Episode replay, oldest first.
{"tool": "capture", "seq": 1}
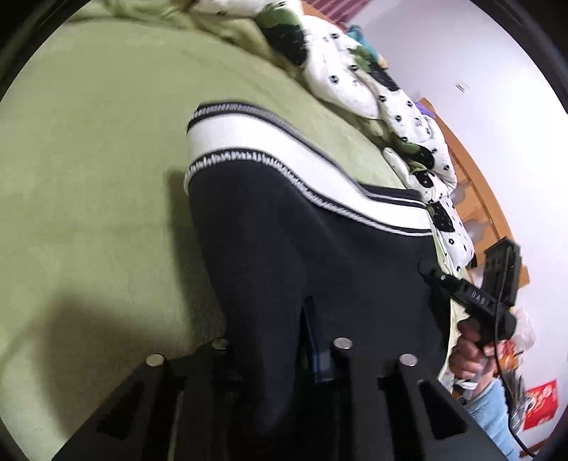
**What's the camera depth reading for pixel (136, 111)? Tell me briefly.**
Depth: 138 mm.

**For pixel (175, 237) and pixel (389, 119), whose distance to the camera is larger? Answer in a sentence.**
Pixel (389, 119) is the more distant one.

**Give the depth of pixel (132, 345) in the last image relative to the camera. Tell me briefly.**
83 mm from the camera.

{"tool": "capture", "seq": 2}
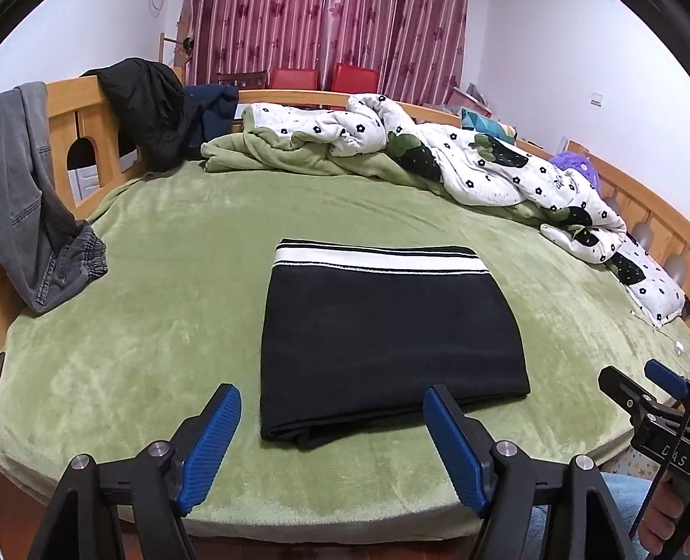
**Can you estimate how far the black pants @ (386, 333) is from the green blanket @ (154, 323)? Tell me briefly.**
Looks like 299 mm.

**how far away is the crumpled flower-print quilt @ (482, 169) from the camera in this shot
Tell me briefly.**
850 mm or so.

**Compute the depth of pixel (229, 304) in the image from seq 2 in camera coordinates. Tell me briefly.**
Depth: 384 mm.

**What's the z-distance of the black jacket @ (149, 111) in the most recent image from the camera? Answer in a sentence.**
The camera is 629 mm from the black jacket @ (149, 111) in the most recent image.

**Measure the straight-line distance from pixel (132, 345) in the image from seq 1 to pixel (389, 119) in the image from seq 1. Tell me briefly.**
Straight line: 773 mm.

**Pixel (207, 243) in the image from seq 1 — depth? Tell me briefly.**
100 mm.

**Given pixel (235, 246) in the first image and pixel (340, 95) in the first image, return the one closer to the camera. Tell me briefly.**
Pixel (235, 246) in the first image, it seems.

